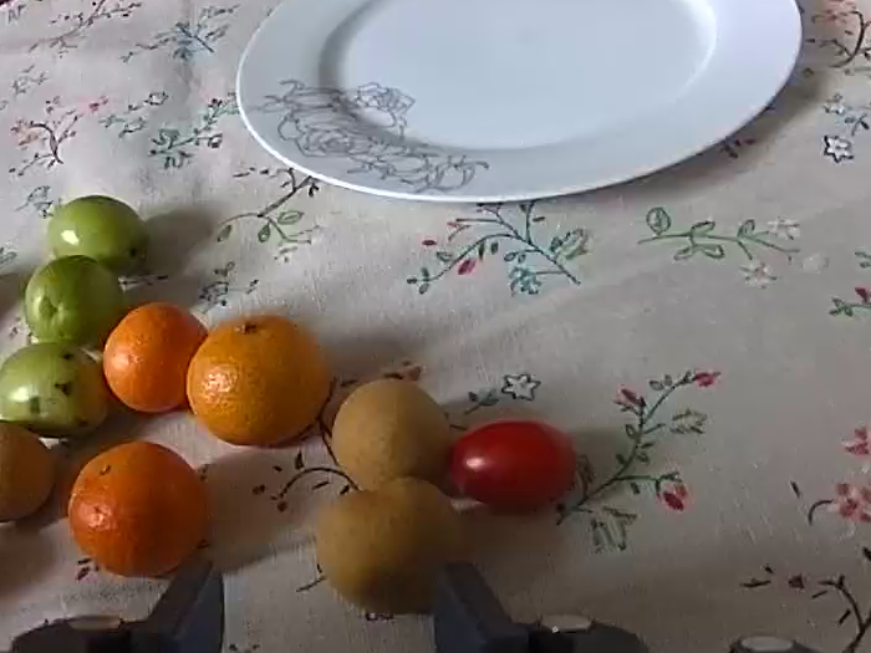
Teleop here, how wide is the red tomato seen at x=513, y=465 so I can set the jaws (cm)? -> 2.7 centimeters
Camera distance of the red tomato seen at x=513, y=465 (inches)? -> 7.6 inches
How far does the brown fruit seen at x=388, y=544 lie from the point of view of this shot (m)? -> 0.181 meters
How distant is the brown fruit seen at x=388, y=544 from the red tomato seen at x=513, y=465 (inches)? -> 1.3 inches
